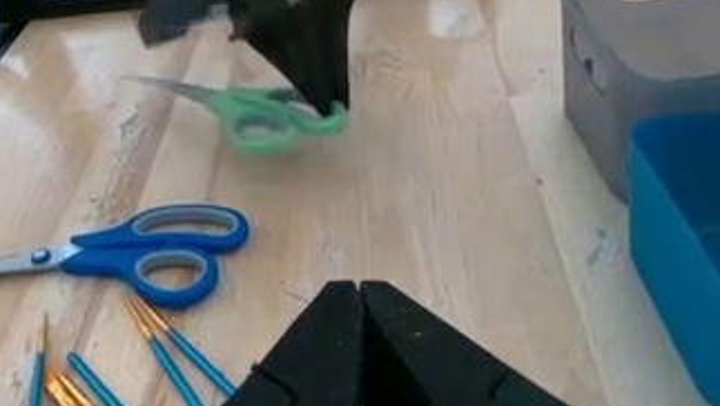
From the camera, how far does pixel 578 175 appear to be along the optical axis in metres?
0.419

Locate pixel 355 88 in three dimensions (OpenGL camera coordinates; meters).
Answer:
(-0.004, 0.082, -0.513)

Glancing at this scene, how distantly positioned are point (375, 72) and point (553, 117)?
0.442ft

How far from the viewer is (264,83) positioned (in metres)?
0.530

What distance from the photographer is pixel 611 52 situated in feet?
1.164

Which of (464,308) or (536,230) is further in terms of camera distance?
(536,230)

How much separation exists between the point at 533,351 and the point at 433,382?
266 mm

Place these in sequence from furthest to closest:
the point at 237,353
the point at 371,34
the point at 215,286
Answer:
the point at 371,34, the point at 215,286, the point at 237,353

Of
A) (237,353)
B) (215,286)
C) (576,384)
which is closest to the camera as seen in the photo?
(576,384)

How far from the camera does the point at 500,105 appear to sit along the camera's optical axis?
48.1 centimetres

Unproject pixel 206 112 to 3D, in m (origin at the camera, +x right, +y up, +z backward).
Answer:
(-0.111, 0.065, -0.507)

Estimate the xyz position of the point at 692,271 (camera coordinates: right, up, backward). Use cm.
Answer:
(12.5, -2.6, -28.8)

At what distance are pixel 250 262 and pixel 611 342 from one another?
0.179 m

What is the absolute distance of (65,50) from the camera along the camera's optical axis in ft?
1.998

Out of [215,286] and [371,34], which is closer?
[215,286]

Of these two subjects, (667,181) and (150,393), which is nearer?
(150,393)

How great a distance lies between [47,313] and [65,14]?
15.92 inches

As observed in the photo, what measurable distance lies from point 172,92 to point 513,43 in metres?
0.257

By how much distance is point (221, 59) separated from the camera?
1.869 feet

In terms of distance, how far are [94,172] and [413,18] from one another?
0.284m

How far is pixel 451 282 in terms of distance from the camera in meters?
0.362

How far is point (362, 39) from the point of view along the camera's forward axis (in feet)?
1.881

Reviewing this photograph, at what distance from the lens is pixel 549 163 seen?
42.8cm
